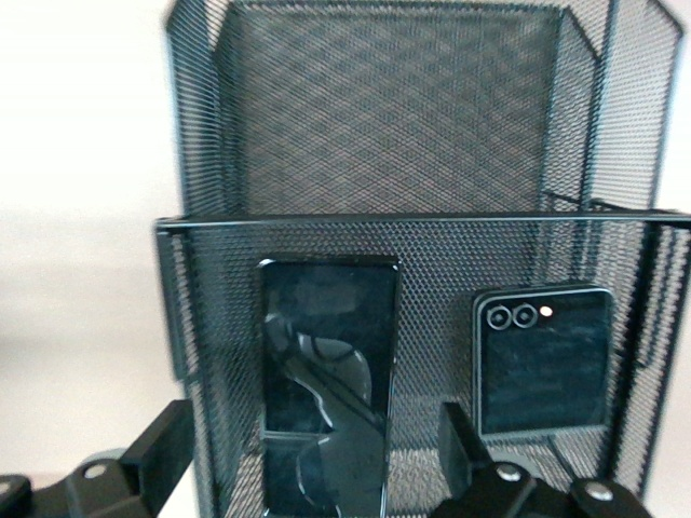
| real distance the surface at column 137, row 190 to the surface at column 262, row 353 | 192 millimetres |
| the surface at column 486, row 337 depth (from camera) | 216 millimetres |
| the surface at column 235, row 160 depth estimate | 312 millimetres |
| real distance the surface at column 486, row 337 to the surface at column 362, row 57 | 217 millimetres |
